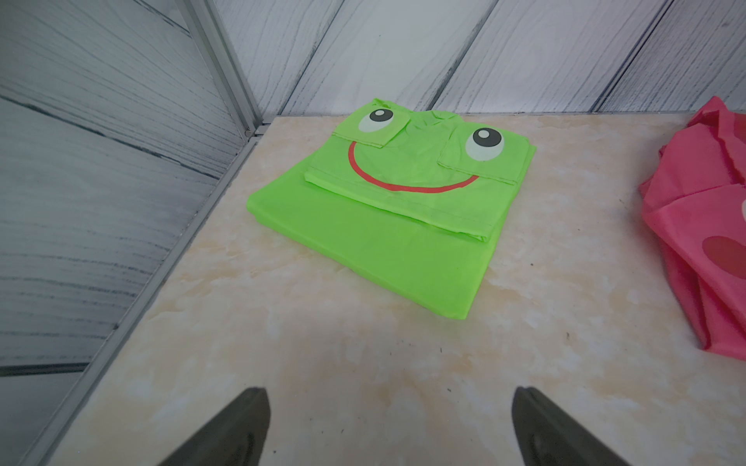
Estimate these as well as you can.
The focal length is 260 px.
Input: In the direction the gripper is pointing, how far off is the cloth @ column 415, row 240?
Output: 11.9 cm.
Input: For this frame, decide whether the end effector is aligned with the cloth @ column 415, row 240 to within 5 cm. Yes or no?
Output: Yes.
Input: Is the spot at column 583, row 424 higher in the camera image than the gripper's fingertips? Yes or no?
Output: No.
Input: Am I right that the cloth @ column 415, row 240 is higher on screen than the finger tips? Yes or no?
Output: Yes.
